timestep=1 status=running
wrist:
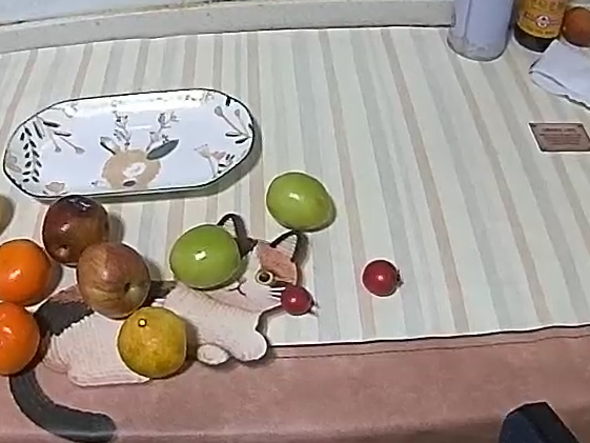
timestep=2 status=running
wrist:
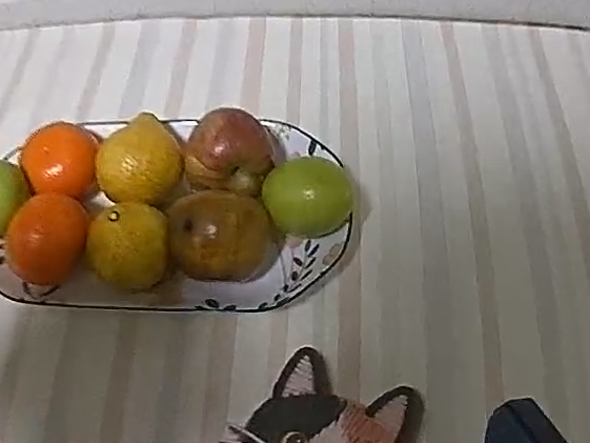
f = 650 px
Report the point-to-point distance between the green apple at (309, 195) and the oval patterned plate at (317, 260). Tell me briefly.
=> I get 46 mm.
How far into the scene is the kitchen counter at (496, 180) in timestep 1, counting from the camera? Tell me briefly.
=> Estimated at 667 mm.
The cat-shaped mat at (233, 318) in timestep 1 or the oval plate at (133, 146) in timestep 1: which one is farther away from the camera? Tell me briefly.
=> It would be the oval plate.
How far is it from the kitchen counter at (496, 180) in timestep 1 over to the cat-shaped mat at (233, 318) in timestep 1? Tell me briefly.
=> Around 326 mm, point to point.
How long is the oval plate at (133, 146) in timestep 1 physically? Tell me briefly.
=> around 291 mm
